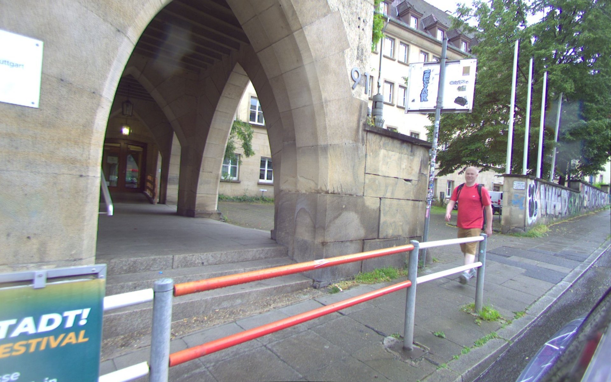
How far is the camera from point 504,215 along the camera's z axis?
33.6 ft

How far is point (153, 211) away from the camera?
8.21 meters

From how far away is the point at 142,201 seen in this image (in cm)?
1135

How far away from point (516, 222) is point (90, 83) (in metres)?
11.6

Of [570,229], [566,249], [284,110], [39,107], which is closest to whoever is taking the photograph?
[39,107]

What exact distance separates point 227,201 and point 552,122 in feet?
59.2

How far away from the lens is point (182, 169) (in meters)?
8.26

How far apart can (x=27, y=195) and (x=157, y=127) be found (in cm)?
1032

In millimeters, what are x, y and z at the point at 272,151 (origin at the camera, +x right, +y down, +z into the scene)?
(-493, -591, 5338)

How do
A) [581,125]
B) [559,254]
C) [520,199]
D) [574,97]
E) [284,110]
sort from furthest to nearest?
[574,97], [581,125], [520,199], [559,254], [284,110]

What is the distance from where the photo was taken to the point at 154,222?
6.09 metres

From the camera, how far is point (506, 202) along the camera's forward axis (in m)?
10.3

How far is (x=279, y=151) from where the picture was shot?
203 inches

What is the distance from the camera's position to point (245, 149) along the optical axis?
8.45 metres

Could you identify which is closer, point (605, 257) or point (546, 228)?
point (605, 257)

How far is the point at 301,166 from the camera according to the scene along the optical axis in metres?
4.43

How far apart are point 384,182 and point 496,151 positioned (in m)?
15.1

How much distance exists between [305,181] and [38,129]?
2.89 metres

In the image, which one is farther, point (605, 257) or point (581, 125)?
point (581, 125)

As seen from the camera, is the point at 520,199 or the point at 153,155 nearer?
the point at 520,199

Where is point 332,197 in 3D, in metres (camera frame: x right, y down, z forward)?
(0.42, 0.13, 4.19)

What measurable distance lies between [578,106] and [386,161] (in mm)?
15929

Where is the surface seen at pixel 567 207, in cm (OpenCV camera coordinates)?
(1171, 83, 1387)
